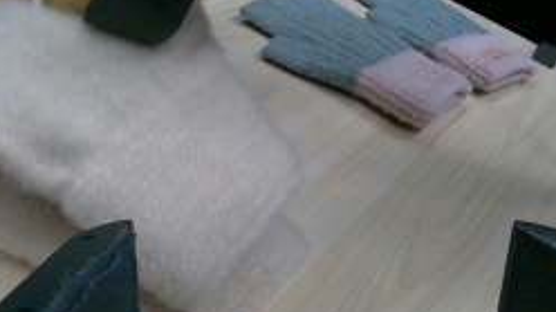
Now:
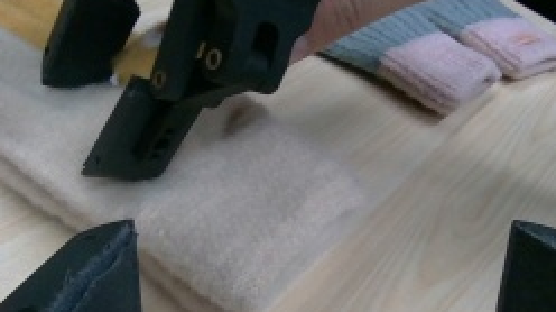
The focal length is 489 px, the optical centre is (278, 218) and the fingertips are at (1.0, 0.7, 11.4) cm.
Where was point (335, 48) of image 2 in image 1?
[313, 68]
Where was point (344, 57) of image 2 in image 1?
[322, 77]
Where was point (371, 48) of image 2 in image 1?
[347, 67]
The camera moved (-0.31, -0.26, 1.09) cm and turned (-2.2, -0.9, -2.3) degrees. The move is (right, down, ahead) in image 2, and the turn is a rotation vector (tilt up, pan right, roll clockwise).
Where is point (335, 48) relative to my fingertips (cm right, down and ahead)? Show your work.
Match in image 1: (313, 68)
Lens distortion: small
Without the rotation = (313, 68) rotated by (2.2, 0.9, 2.3) degrees = (328, 49)
Parallax in x = 328 - 335 = -7 px, too small to triangulate
Estimated depth ≈ 29.0 cm
Right of the camera = (x - centre x) * depth / focal length = (335 - 278) * 29.0 / 489 = 3.4 cm
Down from the camera = (y - centre y) * depth / focal length = (48 - 218) * 29.0 / 489 = -10.1 cm
Offset = (right, down, depth) - fingertips = (3.4, -10.1, 29.0) - (1.0, 0.7, 11.4) = (2.4, -10.8, 17.6) cm
Would closing now pinch that exact spot? no
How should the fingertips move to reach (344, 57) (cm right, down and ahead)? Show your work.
Match in image 1: (322, 77)
Lens distortion: small
Without the rotation = (322, 77) rotated by (2.2, 0.9, 2.3) degrees = (336, 58)
Parallax in x = 336 - 344 = -8 px, too small to triangulate
Estimated depth ≈ 28.9 cm
Right of the camera = (x - centre x) * depth / focal length = (344 - 278) * 28.9 / 489 = 3.9 cm
Down from the camera = (y - centre y) * depth / focal length = (57 - 218) * 28.9 / 489 = -9.5 cm
Offset = (right, down, depth) - fingertips = (3.9, -9.5, 28.9) - (1.0, 0.7, 11.4) = (2.9, -10.2, 17.5) cm
Would closing now pinch that exact spot? no
